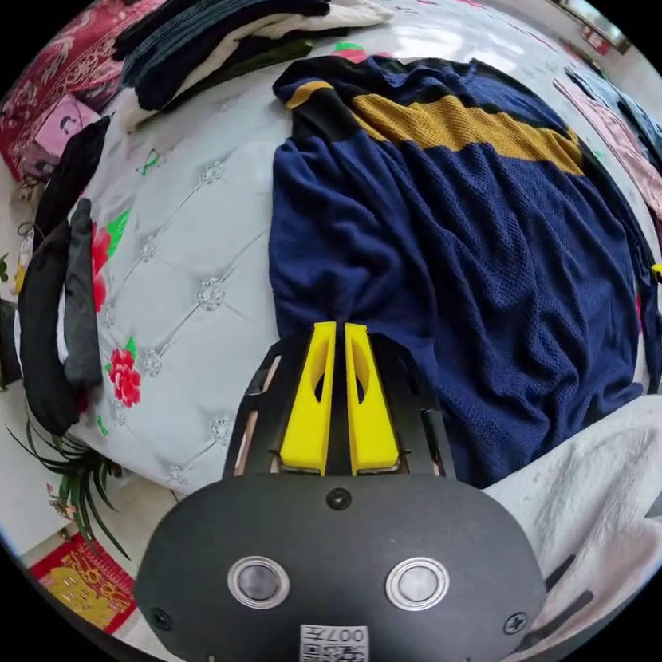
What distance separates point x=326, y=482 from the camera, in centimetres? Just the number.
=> 5.1
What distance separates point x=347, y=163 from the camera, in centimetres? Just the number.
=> 19.6
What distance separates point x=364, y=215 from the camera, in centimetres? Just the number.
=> 19.7
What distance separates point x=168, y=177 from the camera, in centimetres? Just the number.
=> 23.2
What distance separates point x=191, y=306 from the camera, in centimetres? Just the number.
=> 23.2
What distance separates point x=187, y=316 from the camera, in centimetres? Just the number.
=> 23.3
